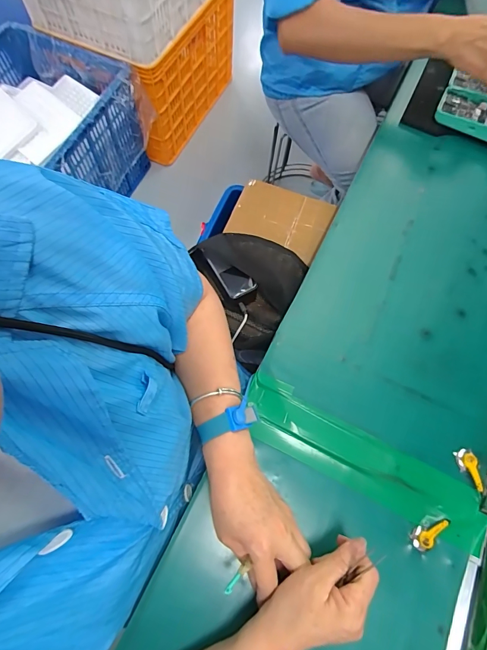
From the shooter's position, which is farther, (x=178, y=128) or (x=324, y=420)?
(x=178, y=128)

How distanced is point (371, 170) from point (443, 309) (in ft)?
0.845

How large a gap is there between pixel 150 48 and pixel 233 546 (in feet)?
4.313

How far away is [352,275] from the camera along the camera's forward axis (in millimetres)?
513

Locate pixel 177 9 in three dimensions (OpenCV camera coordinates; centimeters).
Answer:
(-20.6, -98.7, 113.4)

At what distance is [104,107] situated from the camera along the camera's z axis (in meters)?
1.098

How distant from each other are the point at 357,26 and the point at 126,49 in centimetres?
83.0

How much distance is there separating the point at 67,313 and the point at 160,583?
346 mm

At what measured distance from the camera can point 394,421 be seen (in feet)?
1.428

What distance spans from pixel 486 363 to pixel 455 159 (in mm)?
359

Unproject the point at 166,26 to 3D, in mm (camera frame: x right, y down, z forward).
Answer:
(-236, -917, 1113)

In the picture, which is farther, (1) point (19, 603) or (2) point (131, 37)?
(2) point (131, 37)

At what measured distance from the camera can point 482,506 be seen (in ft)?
1.329

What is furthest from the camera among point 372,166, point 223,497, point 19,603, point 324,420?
point 372,166

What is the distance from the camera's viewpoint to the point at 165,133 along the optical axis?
4.445 ft

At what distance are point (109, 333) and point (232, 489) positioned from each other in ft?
0.703

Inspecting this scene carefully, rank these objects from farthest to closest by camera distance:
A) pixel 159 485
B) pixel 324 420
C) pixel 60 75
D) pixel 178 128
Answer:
1. pixel 178 128
2. pixel 60 75
3. pixel 324 420
4. pixel 159 485

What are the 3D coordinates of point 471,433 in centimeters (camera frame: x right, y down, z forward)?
(28.3, 13.4, 43.8)

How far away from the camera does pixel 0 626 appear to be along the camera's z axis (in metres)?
0.199

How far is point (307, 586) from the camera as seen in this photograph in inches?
12.66

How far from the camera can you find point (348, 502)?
0.411 m

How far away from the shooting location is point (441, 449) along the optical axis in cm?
42.9

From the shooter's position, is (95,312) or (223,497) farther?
(223,497)
